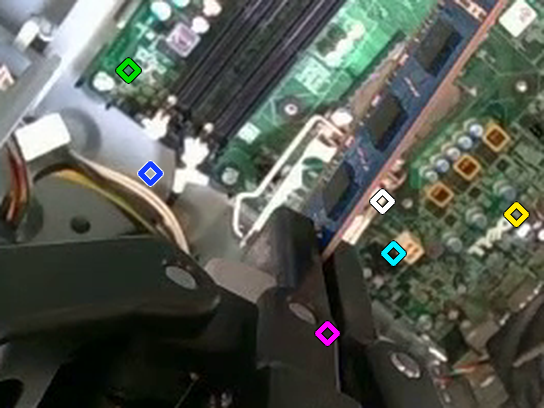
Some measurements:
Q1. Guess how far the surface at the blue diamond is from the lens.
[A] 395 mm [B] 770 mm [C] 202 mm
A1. A

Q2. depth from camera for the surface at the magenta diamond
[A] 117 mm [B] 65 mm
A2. A

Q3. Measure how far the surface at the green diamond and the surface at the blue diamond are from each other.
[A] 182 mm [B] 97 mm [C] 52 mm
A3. C

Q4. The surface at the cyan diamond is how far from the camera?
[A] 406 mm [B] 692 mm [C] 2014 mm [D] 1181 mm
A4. A

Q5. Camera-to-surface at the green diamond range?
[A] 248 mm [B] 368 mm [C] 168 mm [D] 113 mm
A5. B

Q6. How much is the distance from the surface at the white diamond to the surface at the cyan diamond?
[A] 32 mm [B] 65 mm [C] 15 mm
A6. A

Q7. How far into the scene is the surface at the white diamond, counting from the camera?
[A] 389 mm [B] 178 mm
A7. A

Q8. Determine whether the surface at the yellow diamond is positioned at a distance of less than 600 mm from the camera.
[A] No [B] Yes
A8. B

